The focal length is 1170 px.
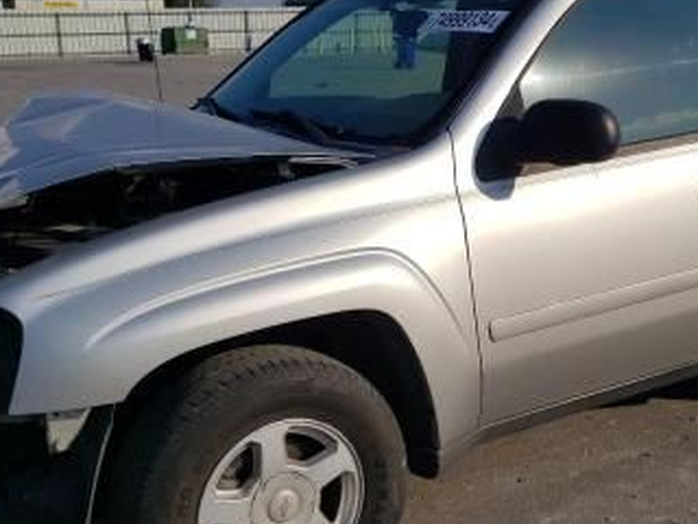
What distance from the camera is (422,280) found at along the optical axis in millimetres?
3255

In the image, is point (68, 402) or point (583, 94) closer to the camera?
point (68, 402)

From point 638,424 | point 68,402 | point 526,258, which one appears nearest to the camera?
point 68,402

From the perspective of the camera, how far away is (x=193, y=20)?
61030mm

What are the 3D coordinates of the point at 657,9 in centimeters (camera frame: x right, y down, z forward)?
(102, -84, 381)

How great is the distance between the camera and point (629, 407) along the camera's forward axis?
189 inches

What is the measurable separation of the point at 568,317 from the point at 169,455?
52.2 inches

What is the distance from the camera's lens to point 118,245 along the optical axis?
2976mm

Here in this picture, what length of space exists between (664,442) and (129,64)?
43.0 m

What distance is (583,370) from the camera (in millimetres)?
3689

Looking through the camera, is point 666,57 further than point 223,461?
Yes

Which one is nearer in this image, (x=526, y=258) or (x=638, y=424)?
(x=526, y=258)

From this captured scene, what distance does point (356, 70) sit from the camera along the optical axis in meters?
4.09

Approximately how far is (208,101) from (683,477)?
7.37ft

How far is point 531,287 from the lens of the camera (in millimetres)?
3457

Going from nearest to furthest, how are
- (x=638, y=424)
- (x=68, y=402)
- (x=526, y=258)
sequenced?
(x=68, y=402) → (x=526, y=258) → (x=638, y=424)

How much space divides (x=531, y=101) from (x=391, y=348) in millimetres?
861

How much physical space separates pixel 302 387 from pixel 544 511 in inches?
48.9

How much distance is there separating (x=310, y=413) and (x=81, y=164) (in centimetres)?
90

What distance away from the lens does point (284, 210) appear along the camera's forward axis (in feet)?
10.3

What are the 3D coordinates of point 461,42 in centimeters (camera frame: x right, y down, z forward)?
(36, -69, 368)

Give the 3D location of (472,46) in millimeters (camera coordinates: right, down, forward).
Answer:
(384, -668, 3626)

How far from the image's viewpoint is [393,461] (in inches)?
128
